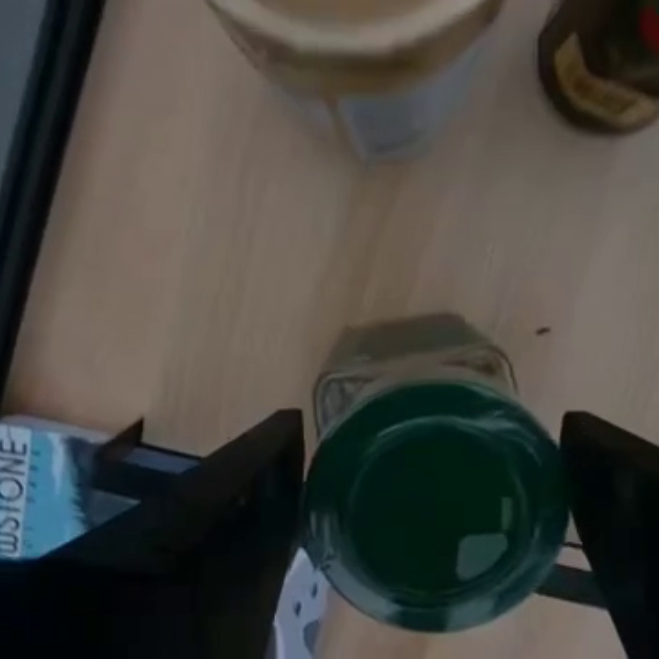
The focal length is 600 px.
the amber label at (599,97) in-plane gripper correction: 5 cm right; 6 cm up
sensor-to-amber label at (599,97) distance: 17 cm
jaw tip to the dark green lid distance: 3 cm
